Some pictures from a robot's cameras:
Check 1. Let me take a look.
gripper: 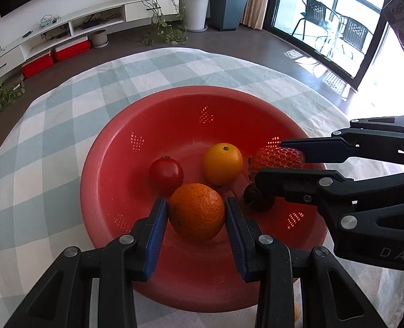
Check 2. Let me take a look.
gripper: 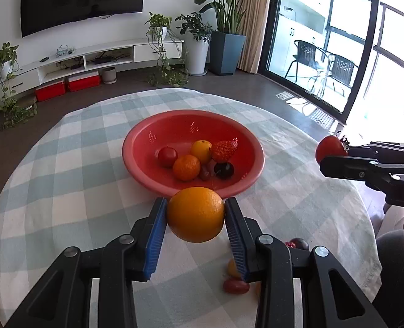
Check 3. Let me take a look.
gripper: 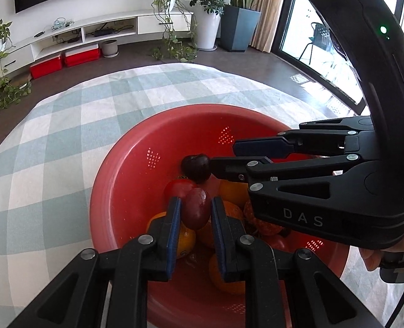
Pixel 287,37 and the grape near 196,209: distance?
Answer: They're about 2895 mm apart.
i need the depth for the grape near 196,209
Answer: 117 mm or so.
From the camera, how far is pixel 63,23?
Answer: Close to 1015 mm.
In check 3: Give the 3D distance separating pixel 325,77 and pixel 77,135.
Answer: 2576 mm
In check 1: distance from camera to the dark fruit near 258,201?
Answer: Maybe 165 mm.
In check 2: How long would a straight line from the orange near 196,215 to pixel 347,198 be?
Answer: Roughly 338 mm in a straight line.
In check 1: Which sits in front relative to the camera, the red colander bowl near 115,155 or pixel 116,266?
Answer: Should be pixel 116,266.
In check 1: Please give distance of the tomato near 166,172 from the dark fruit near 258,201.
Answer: I get 87 mm.
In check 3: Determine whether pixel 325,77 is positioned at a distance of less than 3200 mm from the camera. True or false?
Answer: True
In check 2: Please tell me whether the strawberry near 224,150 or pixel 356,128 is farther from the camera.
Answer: My answer is pixel 356,128.
